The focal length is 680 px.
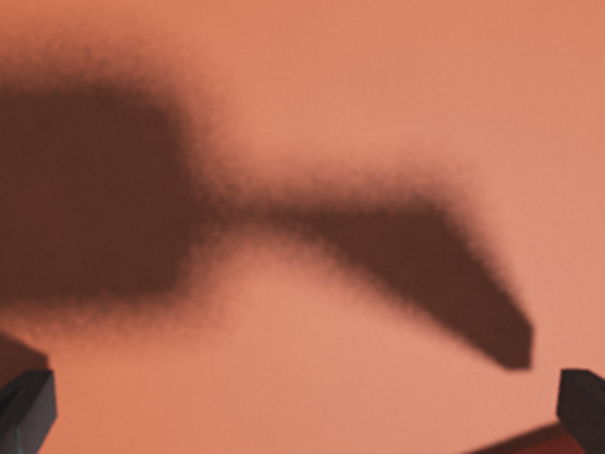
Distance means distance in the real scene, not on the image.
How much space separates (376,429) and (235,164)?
0.208ft

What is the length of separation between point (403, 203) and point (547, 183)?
1.15 inches

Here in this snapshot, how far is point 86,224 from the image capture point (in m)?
0.126

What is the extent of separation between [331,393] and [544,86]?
0.243 feet

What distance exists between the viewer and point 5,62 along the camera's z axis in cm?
11.7

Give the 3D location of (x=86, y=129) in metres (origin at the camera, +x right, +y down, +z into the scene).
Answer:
(-0.040, -0.018, 0.122)

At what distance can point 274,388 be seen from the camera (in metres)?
0.139

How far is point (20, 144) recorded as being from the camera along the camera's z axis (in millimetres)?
121

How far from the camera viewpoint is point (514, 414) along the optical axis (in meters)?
0.148

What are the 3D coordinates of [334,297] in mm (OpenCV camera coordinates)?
(6, 14, 136)

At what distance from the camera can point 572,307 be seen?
14.5cm

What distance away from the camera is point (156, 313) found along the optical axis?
0.132 metres

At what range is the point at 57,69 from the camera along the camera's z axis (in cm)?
11.9

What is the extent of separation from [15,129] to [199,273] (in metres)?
0.043

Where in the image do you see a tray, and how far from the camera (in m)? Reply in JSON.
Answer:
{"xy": [271, 204], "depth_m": 0.130}
